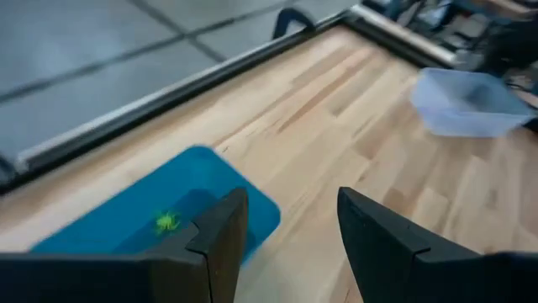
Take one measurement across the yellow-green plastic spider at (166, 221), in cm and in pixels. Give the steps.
Real size ≈ 2.2 cm
Opposite edges: (155, 225), (175, 219)
Size in pixels = √((175 − 155)² + (225 − 219)²) = 21 px
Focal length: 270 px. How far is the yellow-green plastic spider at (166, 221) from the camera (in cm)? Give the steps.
Distance = focal length × real size ÷ size in pixels = 270 × 2.2 ÷ 21 = 28.3 cm
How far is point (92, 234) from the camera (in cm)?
24.7
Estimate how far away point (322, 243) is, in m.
0.330
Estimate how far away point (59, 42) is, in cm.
187.6
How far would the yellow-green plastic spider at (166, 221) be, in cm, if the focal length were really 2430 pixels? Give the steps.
Distance = focal length × real size ÷ size in pixels = 2430 × 2.2 ÷ 21 = 254.6 cm
